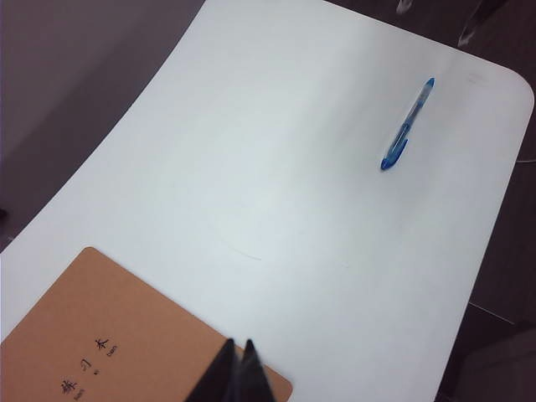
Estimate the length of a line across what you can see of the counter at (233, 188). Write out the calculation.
Real size ≈ 44.0 cm
Endpoints: (101, 144), (477, 271)
Apparent size = √((477 - 101)² + (271 - 144)²) = 397 px
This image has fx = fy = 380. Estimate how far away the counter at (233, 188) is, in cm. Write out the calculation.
Depth = focal length · real size / apparent size = 380 · 44.0 / 397 = 42.1 cm
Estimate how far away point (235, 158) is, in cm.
44.7
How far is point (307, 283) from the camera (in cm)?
38.3
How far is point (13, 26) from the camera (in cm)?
63.0
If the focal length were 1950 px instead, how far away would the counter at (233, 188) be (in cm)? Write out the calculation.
Depth = focal length · real size / apparent size = 1950 · 44.0 / 397 = 216.1 cm
